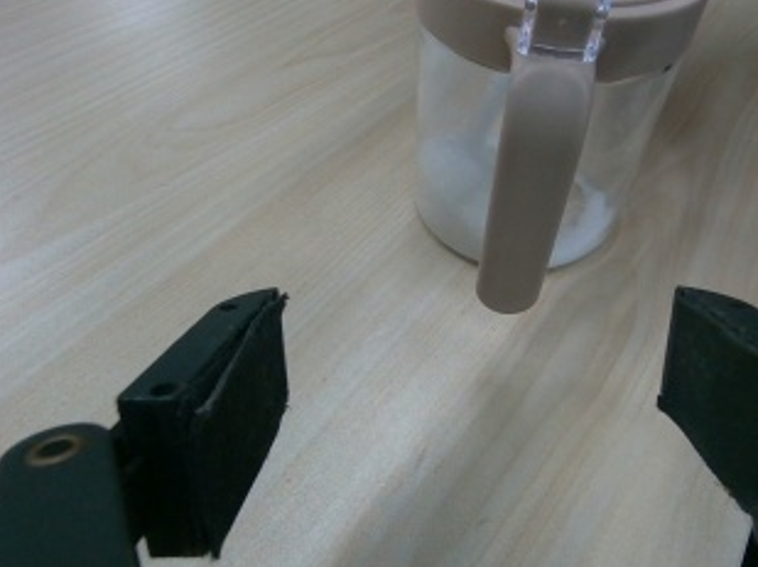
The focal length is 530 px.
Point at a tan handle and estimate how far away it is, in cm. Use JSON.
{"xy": [550, 82], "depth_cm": 11.1}
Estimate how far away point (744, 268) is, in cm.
20.0
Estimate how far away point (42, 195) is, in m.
0.21
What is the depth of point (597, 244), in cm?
19.8
